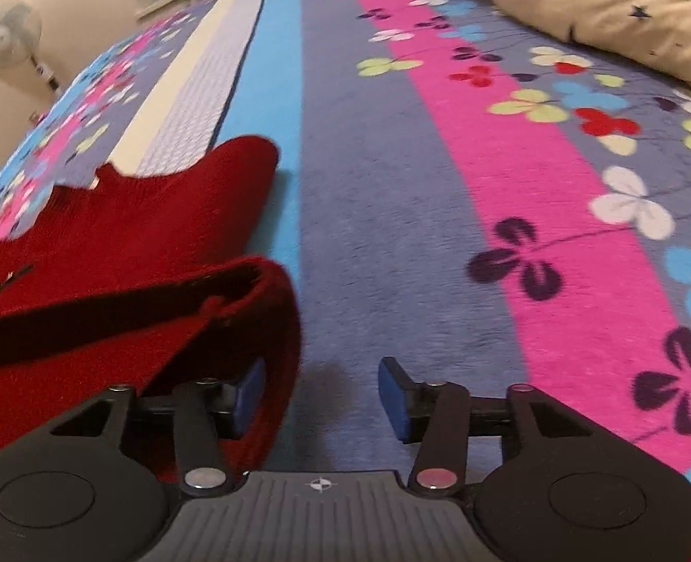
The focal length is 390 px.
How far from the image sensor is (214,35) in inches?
29.61

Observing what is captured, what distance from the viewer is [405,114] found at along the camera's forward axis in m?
0.354

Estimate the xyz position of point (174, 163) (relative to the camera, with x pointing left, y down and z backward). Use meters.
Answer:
(0.195, -0.134, -0.406)

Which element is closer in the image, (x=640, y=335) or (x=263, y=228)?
(x=640, y=335)

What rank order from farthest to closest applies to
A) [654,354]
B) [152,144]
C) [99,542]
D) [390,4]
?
1. [390,4]
2. [152,144]
3. [654,354]
4. [99,542]

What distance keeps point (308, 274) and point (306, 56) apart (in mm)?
410

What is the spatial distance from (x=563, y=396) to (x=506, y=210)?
13.4 centimetres

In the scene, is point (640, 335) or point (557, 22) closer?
point (640, 335)

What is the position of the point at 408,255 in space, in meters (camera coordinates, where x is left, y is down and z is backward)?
(-0.041, -0.016, -0.251)

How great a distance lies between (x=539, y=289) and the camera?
0.214m

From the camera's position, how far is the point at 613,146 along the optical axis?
0.269 metres

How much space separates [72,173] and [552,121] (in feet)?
2.192

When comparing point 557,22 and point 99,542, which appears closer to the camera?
point 99,542

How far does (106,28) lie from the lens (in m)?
1.518

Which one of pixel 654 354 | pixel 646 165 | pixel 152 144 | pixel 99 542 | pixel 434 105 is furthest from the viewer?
pixel 152 144

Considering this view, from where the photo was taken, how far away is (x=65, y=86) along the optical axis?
1.633 meters

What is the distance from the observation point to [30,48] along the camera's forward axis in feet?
4.140

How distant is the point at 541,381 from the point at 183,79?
0.710m

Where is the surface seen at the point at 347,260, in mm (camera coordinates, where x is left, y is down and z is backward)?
(-1, -13, -260)

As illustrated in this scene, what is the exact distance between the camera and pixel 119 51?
107.7 cm

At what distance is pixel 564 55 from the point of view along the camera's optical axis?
381 millimetres

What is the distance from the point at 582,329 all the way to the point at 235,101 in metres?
0.470

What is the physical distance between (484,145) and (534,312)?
16.0 cm
